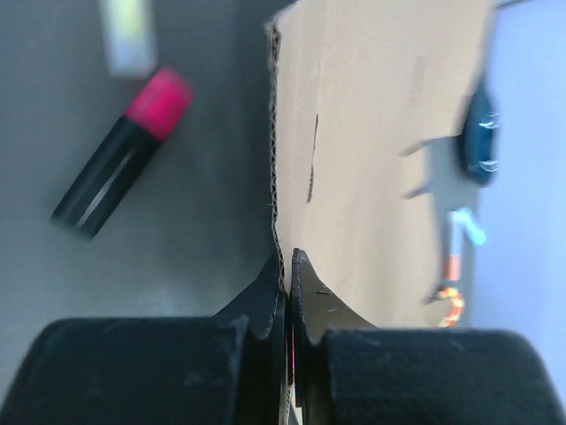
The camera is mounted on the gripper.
Estimate how far from the lens the pink-tipped marker @ 134,139 is. -> About 19.4 cm from the camera.
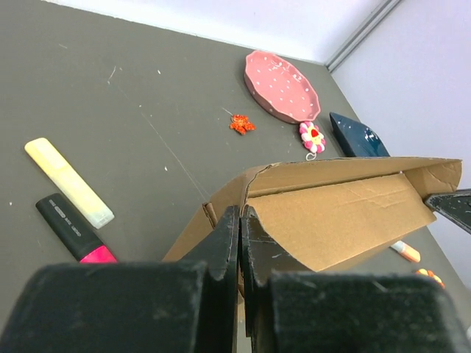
Estimate how far from the lens the black-pink marker @ 71,227 is. -> About 27.7 cm from the camera.
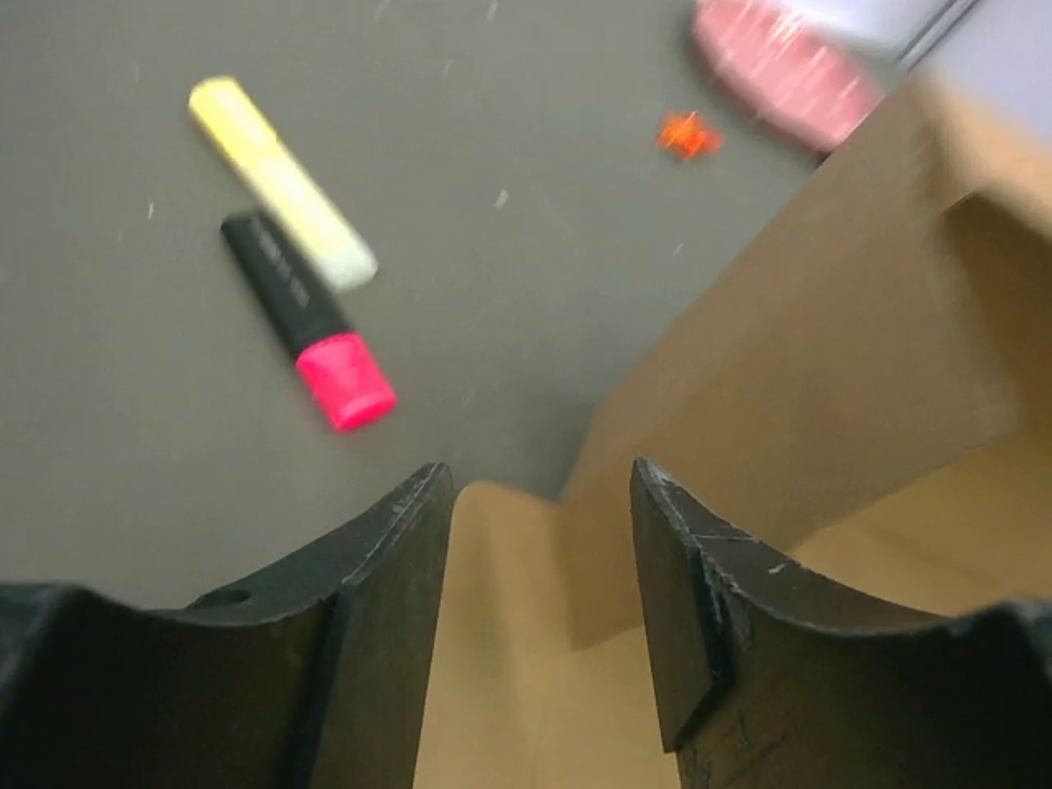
Estimate how far from the lens the yellow highlighter @ 239,130 is. -> About 28.2 cm from the camera.
